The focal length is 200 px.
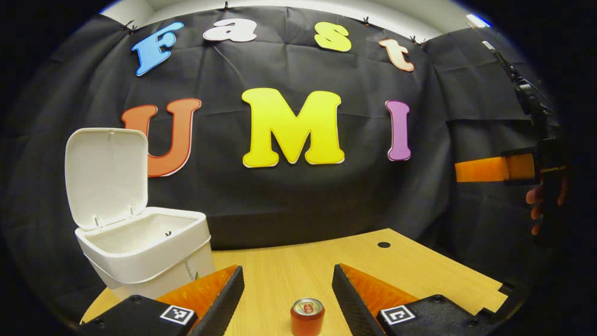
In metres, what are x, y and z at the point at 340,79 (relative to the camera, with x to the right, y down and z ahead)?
(0.162, -0.398, 0.669)

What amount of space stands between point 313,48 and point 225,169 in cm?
65.1

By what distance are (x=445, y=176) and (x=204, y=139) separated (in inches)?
43.03

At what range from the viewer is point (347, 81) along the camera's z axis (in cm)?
67.7

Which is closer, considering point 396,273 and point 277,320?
point 277,320

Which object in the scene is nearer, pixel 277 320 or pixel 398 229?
pixel 277 320

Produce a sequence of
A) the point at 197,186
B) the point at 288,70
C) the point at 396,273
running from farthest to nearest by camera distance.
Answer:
the point at 288,70 > the point at 197,186 > the point at 396,273

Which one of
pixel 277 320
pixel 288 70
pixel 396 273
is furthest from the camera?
pixel 288 70

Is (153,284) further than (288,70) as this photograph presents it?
No

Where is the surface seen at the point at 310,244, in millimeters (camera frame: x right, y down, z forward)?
(45, 324, 659)

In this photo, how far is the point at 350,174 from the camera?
665 mm

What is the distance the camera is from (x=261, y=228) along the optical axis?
61.0 centimetres

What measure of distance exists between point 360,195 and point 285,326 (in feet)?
1.83

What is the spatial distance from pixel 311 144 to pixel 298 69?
13.30 inches

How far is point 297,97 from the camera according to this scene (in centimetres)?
62.2

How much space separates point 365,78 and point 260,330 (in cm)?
98.3

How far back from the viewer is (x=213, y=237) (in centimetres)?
57.0

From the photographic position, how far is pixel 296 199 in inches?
24.45

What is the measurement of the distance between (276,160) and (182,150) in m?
0.31

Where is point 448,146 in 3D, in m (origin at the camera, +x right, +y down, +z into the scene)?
(0.801, -0.160, 0.792)

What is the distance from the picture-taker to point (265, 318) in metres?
0.29

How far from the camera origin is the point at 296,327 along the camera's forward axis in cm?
22.9

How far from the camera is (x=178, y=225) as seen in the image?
1.005ft
